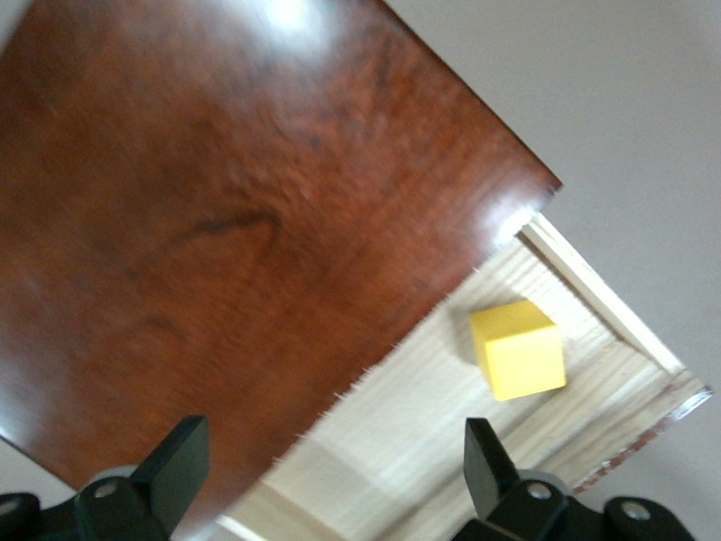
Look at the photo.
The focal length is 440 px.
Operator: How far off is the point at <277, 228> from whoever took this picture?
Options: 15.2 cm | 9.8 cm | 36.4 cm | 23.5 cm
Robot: 23.5 cm
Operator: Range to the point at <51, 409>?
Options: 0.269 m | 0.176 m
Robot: 0.269 m
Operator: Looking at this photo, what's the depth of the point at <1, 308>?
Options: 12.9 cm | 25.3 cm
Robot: 25.3 cm
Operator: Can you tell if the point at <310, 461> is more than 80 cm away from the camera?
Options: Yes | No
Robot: No
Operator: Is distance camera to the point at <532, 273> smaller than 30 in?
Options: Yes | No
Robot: Yes
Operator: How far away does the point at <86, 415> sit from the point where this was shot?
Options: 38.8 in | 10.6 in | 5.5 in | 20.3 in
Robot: 10.6 in
